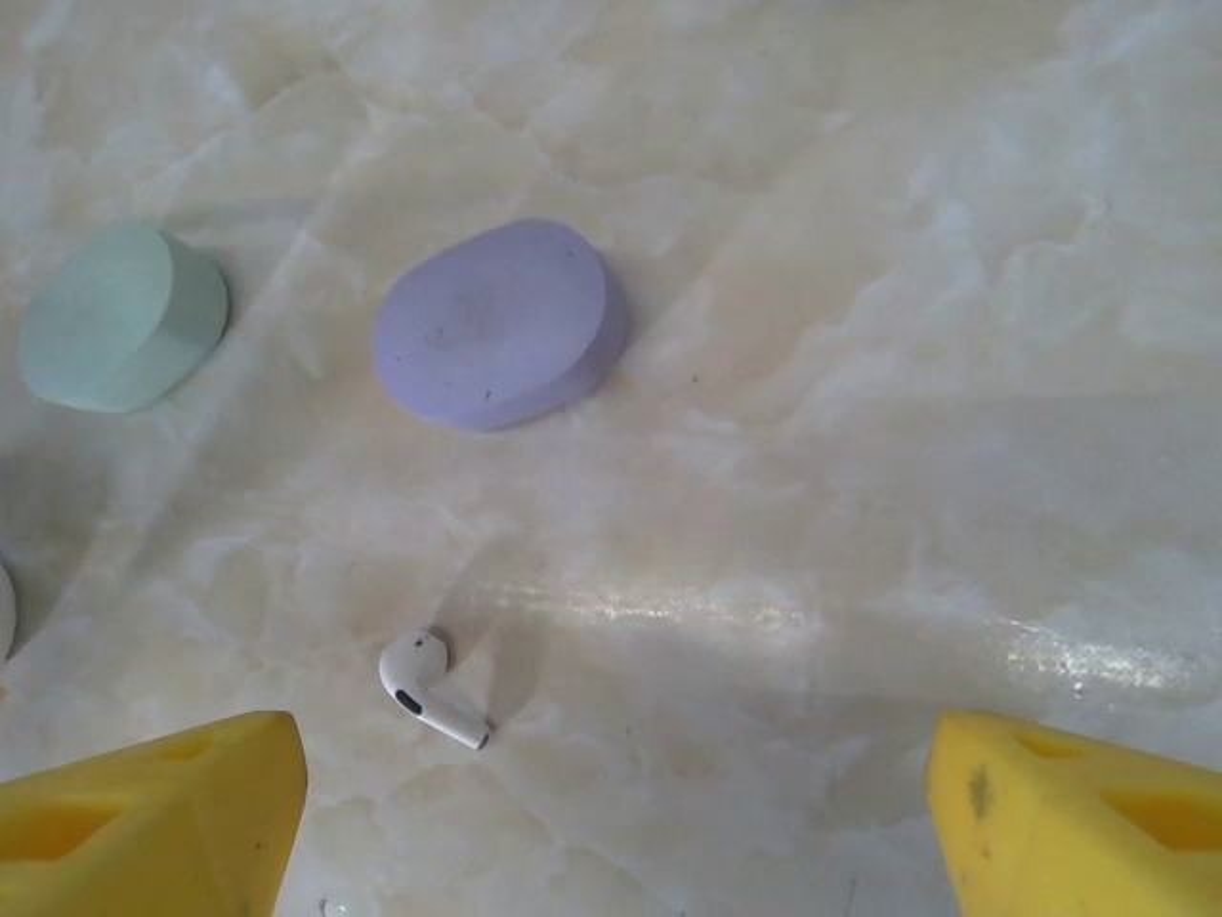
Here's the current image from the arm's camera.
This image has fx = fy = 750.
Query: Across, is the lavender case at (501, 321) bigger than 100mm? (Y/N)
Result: N
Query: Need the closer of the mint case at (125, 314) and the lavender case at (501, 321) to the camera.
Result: It's the lavender case.
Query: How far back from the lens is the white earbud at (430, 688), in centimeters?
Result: It's 18.4cm away.
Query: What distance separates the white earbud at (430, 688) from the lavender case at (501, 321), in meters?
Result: ~0.091m
